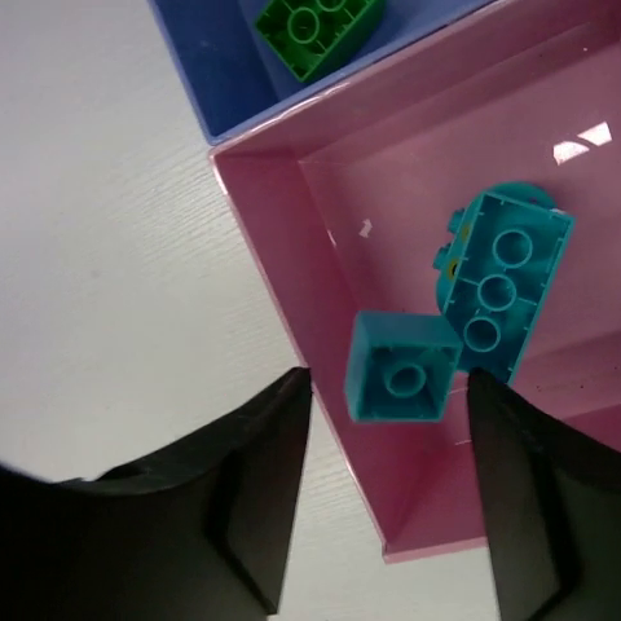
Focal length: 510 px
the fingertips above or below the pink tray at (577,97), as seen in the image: below
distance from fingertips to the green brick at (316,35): 14 cm
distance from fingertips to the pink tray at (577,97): 14 cm
